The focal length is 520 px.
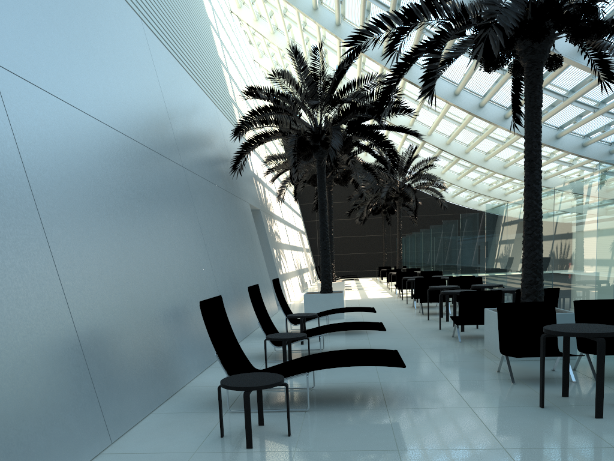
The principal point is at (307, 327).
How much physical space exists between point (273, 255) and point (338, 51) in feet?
30.1

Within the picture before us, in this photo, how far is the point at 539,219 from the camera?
746 cm

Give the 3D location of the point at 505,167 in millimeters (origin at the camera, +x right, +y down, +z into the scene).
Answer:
(9173, -7381, 24124)

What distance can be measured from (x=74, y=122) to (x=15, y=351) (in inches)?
115

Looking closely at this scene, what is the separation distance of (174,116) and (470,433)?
781cm

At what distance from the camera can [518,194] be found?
30.1m

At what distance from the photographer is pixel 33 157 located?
4.47 metres

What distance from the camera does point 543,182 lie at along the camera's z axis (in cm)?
2416

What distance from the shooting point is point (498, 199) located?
3320 cm

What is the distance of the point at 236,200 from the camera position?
44.0ft

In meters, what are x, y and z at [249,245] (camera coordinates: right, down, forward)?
(-1.50, -2.14, 13.66)

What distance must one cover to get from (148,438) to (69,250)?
182 cm

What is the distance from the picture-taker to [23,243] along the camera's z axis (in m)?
4.02

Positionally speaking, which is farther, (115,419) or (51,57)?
(51,57)

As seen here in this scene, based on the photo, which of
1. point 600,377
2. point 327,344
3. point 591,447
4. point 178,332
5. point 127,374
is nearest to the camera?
point 591,447

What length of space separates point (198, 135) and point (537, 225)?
23.1ft

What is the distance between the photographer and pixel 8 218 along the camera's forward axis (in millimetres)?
3913

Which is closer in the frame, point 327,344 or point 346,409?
point 346,409

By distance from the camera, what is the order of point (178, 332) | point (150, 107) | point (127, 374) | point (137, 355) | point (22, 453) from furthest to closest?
point (150, 107)
point (178, 332)
point (137, 355)
point (127, 374)
point (22, 453)

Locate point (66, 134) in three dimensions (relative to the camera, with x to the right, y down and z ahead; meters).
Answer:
(-2.38, -1.91, 5.17)

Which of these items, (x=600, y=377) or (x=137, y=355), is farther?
(x=137, y=355)

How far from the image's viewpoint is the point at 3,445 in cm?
329

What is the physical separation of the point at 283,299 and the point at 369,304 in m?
6.13
